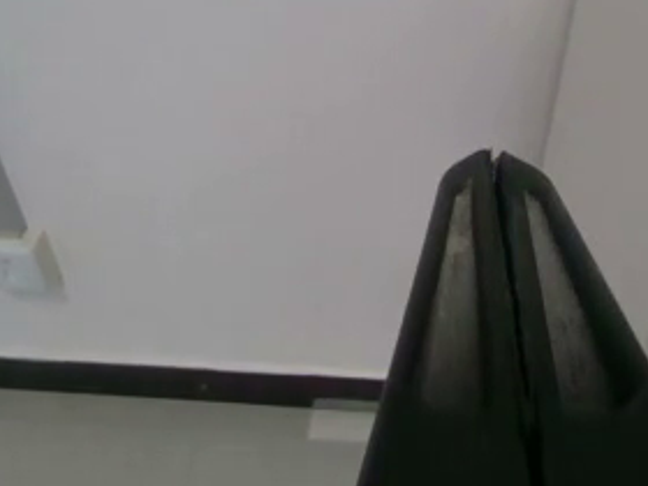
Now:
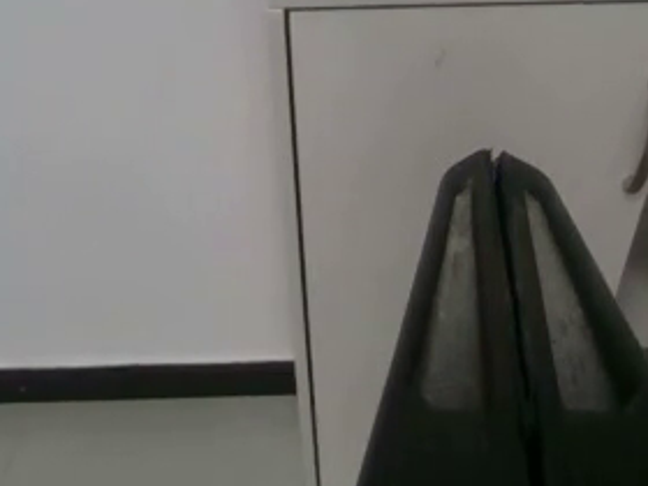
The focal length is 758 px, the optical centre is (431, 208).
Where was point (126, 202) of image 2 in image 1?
[347, 219]
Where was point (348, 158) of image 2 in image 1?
out of view
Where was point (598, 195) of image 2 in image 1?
out of view
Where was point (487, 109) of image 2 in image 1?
out of view
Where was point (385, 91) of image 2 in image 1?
out of view
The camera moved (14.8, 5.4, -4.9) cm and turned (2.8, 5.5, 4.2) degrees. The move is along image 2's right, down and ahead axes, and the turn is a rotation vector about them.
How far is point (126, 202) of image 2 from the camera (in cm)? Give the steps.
Match in image 1: (347, 219)
Lens distortion: small
Corrected for the turn = (347, 219) rotated by (-2.8, -5.5, -4.2) degrees = (275, 265)
Shift in x = 275 − 126 = 149 px
Pixels from centre = 275 − 431 = -156 px
Depth = (focal length × move right − pixels from centre × move ahead) / shift = (758 × 14.8 − (-156) × (-4.9)) / 149 = (11218.4 − 764.4) / 149 = 10454 / 149 = 70.2 cm
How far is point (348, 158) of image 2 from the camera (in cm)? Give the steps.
Match in image 1: out of view, so can't triangulate
Depth ≈ 37.0 cm
